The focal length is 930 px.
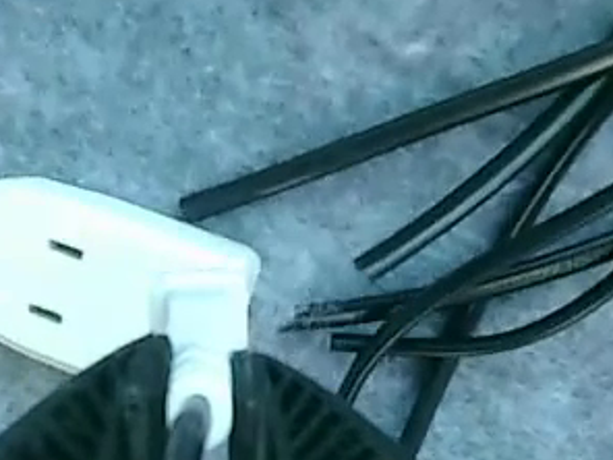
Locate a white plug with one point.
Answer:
[206, 309]

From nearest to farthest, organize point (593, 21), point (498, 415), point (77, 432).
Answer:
point (77, 432) < point (593, 21) < point (498, 415)

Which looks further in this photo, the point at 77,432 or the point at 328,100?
the point at 328,100

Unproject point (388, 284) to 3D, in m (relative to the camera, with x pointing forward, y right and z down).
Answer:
(0.176, 0.015, 0.010)

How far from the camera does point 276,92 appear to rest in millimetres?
168

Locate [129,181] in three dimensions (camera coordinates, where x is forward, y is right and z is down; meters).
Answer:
(0.174, -0.033, -0.009)

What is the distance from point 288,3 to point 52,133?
0.05m

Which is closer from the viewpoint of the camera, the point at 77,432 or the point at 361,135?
the point at 77,432

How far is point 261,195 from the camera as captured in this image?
0.17 metres

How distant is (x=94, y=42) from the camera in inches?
6.61

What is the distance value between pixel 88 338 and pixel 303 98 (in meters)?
0.06

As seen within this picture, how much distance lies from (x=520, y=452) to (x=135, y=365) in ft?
0.30

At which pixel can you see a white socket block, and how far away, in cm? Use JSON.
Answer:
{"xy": [69, 274], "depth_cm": 16.0}

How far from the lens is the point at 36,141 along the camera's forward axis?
6.82 inches

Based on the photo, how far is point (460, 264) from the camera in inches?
6.83

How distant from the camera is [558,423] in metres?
0.18

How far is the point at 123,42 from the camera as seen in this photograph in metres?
0.17

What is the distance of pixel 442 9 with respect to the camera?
0.531 feet

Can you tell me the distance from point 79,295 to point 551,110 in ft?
0.29
